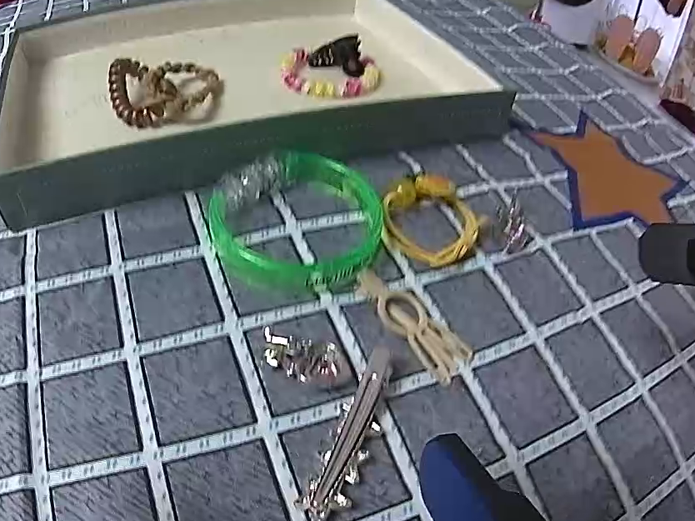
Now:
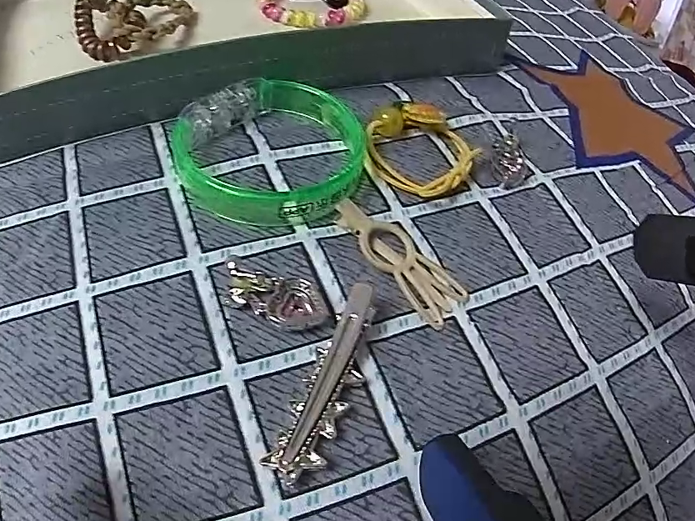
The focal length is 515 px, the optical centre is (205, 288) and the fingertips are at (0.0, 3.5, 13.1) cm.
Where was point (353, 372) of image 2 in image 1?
[373, 425]
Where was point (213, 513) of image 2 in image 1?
out of view
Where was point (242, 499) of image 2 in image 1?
out of view
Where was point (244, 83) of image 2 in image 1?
[272, 156]
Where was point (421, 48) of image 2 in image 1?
[432, 122]
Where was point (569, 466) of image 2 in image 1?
[562, 502]
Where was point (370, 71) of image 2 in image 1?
[385, 143]
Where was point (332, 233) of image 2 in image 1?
[353, 300]
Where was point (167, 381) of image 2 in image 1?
[210, 433]
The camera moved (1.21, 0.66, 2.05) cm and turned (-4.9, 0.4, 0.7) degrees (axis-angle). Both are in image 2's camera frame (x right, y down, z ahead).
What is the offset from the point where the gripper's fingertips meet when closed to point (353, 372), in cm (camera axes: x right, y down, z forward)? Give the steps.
In image 1: (373, 425)
Lens distortion: too large to triangulate
Estimated depth ≈ 14.2 cm
Right of the camera = (x - centre x) × depth / focal length = (353 - 205) × 14.2 / 515 = 4.1 cm
Down from the camera = (y - centre y) × depth / focal length = (372 - 288) × 14.2 / 515 = 2.3 cm
From the fingertips = (right, down, depth) - fingertips = (4.1, 2.3, 14.2) - (0.0, 3.5, 13.1) = (4.1, -1.2, 1.1) cm
Between the fingers? maybe
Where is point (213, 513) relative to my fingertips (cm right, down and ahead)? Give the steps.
In image 1: out of view, so can't triangulate
Estimated depth ≈ 12.6 cm
Right of the camera ≈ 0.2 cm
Down from the camera ≈ 5.9 cm
From the fingertips = (right, down, depth) - fingertips = (0.2, 5.9, 12.6) - (0.0, 3.5, 13.1) = (0.2, 2.4, -0.5) cm
Between the fingers? no
